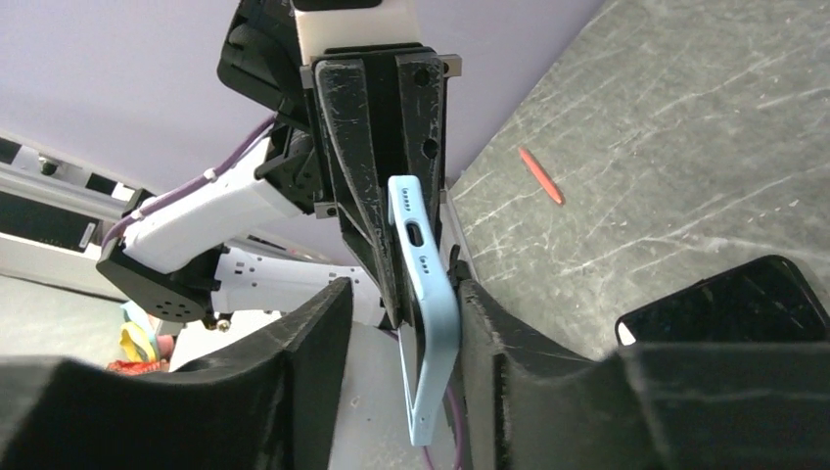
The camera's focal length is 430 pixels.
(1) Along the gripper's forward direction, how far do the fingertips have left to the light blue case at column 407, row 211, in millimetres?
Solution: 24 mm.
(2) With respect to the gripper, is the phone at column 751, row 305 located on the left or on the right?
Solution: Right.
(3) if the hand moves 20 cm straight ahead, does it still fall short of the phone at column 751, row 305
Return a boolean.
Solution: False
